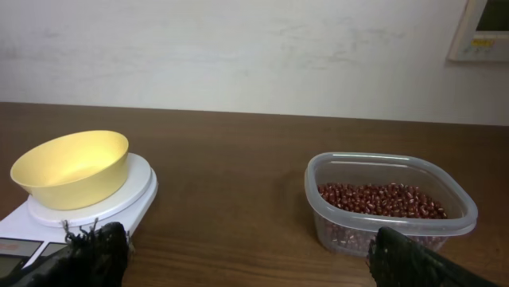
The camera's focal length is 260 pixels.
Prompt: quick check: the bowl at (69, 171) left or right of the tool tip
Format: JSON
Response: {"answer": "left"}

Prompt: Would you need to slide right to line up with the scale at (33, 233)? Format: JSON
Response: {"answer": false}

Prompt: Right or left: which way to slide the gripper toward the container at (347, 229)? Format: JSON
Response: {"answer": "right"}

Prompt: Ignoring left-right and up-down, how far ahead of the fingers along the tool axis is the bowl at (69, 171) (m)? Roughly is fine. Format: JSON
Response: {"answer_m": 0.22}

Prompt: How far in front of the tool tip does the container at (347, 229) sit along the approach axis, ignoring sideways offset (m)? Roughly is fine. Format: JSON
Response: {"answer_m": 0.12}

